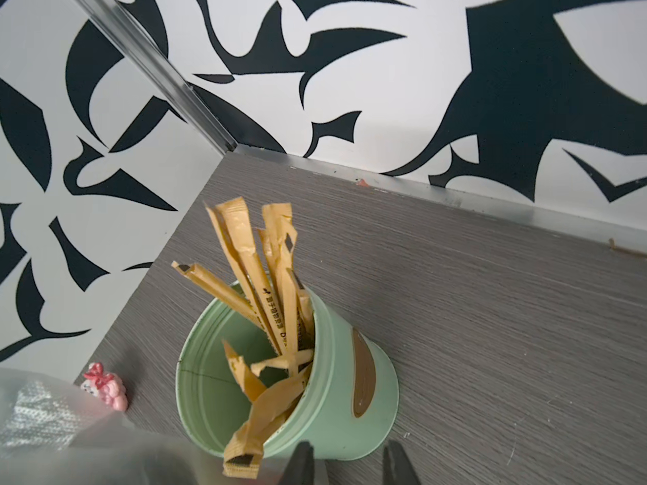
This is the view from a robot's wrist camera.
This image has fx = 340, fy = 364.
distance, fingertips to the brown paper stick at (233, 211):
13.1 cm
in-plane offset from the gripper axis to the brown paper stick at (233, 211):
left 6.5 cm / up 2.8 cm
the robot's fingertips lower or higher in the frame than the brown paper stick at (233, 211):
lower
